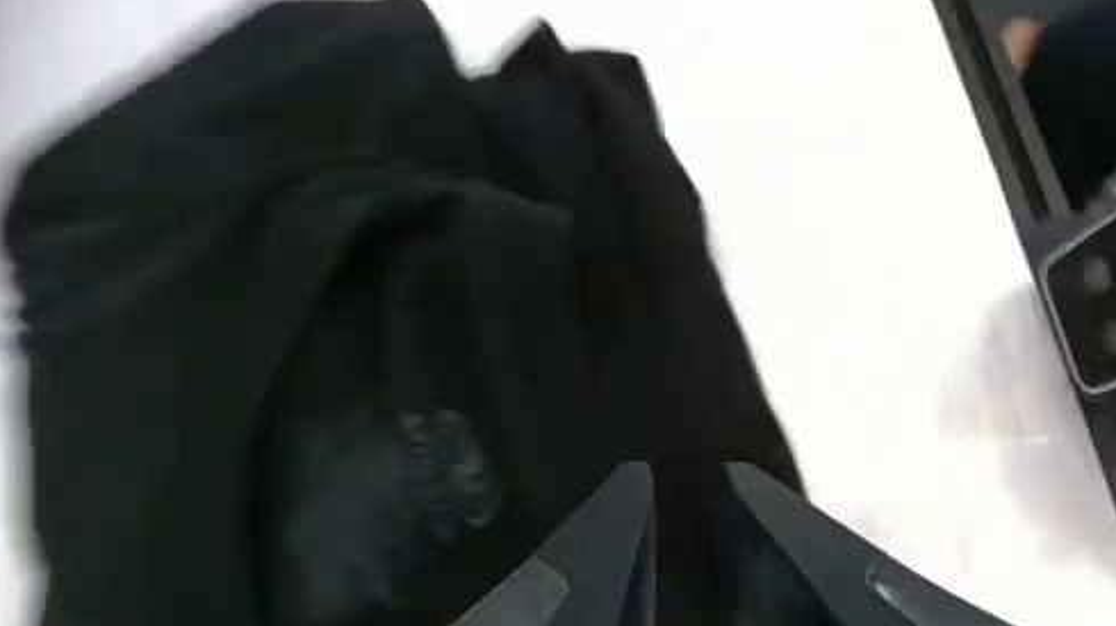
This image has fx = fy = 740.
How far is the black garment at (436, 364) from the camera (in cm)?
22.1
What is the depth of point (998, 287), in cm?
23.1
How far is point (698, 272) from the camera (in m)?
0.228
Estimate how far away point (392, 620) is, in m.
0.187
